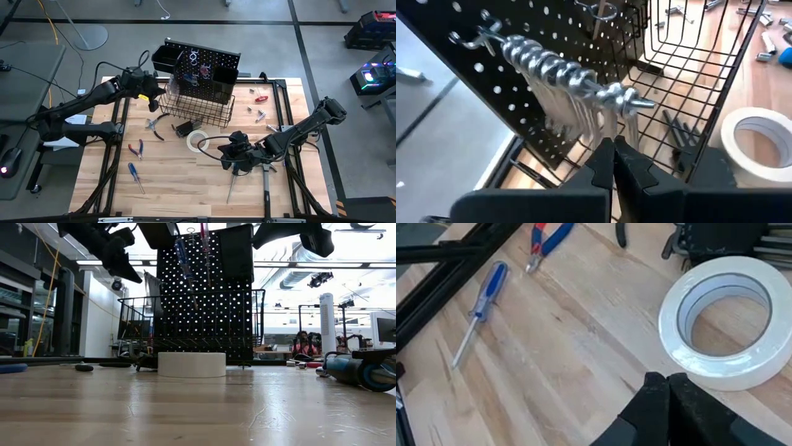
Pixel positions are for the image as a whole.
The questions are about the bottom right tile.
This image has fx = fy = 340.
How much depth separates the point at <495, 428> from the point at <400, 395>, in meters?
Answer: 0.127
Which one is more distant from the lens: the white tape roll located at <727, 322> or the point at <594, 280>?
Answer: point at <594, 280>
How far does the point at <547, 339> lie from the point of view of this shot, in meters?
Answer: 0.427
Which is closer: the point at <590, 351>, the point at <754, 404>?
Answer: point at <754, 404>
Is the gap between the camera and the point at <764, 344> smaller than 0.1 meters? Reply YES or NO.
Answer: NO
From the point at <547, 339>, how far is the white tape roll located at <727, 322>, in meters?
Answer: 0.217
